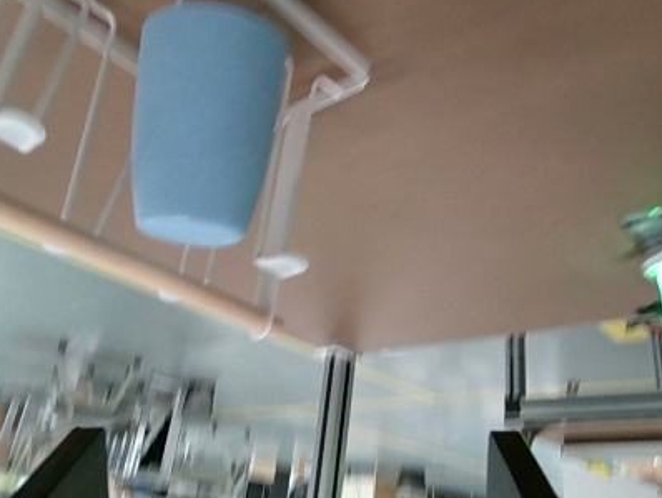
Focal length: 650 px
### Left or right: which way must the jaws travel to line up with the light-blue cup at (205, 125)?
left

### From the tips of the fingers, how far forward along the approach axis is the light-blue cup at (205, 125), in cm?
15.8 cm

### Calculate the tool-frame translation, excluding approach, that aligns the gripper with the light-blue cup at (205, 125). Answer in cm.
5.7 cm to the left, then 8.4 cm up

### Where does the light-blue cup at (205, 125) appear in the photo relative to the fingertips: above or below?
above

